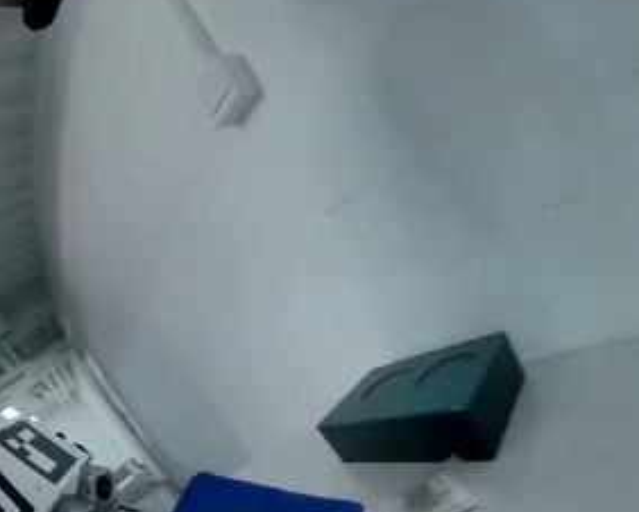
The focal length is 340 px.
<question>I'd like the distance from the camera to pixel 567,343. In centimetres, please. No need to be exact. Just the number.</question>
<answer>34</answer>
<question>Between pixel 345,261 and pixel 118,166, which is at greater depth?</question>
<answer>pixel 118,166</answer>
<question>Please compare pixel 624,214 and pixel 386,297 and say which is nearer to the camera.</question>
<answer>pixel 624,214</answer>
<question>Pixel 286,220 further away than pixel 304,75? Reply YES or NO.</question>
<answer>YES</answer>
